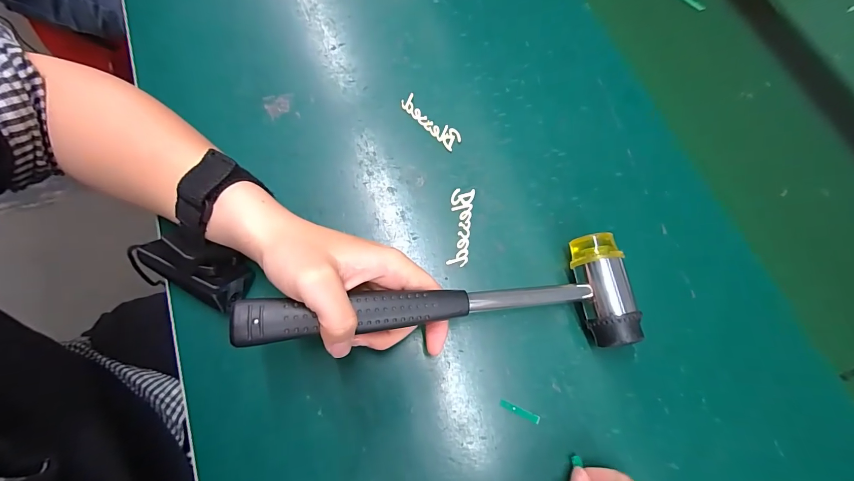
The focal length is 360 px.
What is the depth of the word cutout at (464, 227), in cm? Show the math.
Opposite edges: (459, 188), (451, 265)
Actual size ~ 6.2 cm
Apparent size = sqrt((459 - 451)**2 + (265 - 188)**2) = 77 px
Depth = focal length * actual size / apparent size = 360 * 6.2 / 77 = 29.0 cm
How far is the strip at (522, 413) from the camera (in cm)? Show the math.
Opposite edges: (500, 401), (539, 421)
Actual size ~ 3.1 cm
Apparent size = sqrt((539 - 500)**2 + (421 - 401)**2) = 44 px
Depth = focal length * actual size / apparent size = 360 * 3.1 / 44 = 25.4 cm
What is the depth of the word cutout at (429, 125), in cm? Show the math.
Opposite edges: (408, 95), (459, 143)
Actual size ~ 6.2 cm
Apparent size = sqrt((459 - 408)**2 + (143 - 95)**2) = 70 px
Depth = focal length * actual size / apparent size = 360 * 6.2 / 70 = 31.9 cm
